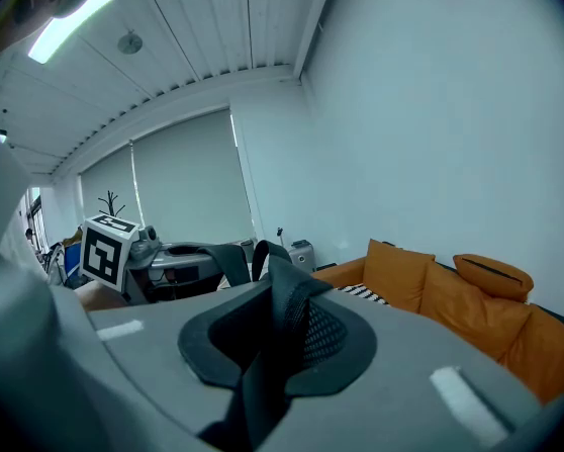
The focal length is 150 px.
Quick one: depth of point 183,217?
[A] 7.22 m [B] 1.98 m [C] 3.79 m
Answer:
[B]
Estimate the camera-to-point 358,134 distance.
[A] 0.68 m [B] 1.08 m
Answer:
[B]
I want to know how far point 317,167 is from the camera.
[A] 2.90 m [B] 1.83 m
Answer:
[B]
